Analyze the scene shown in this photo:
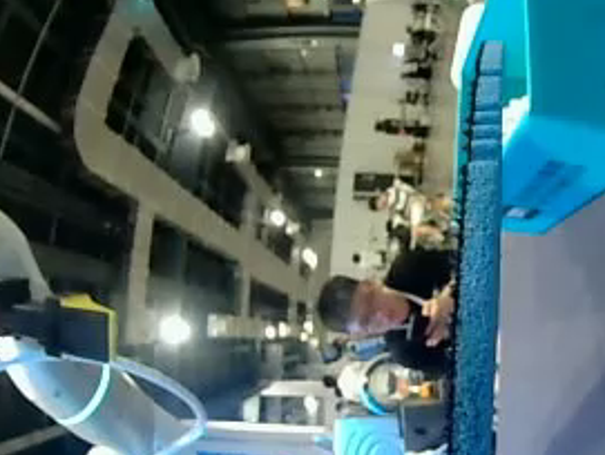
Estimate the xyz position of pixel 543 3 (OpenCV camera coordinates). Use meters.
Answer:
(0.206, -0.237, 0.387)

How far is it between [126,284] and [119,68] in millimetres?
2955

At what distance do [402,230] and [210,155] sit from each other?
386.2cm

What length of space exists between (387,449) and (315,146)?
6.125m

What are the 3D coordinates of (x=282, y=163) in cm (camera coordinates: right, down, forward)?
(-39.9, -113.3, 841.2)

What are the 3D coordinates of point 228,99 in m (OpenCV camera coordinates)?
(-1.477, -2.385, 8.503)

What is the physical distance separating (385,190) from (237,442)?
4.325m

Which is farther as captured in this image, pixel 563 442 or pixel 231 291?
pixel 231 291

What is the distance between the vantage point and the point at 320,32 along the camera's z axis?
24.986 feet

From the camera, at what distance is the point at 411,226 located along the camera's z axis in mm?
6187

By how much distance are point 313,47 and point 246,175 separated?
244.0cm

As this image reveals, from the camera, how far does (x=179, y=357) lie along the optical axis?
7.189 meters

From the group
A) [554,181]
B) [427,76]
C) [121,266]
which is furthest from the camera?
[427,76]

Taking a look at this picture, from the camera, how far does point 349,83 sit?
25.243 feet

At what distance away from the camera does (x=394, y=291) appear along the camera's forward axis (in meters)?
1.575

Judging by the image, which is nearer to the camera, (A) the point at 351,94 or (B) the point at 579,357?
(B) the point at 579,357

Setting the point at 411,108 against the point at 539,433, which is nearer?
the point at 539,433

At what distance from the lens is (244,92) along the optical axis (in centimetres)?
849.6

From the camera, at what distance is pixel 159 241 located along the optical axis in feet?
23.694

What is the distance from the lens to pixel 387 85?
290.58 inches

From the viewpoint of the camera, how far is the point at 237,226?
27.119ft

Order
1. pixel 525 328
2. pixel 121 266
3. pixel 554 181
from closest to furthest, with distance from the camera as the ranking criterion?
pixel 554 181 → pixel 525 328 → pixel 121 266

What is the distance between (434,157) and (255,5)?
4035 millimetres
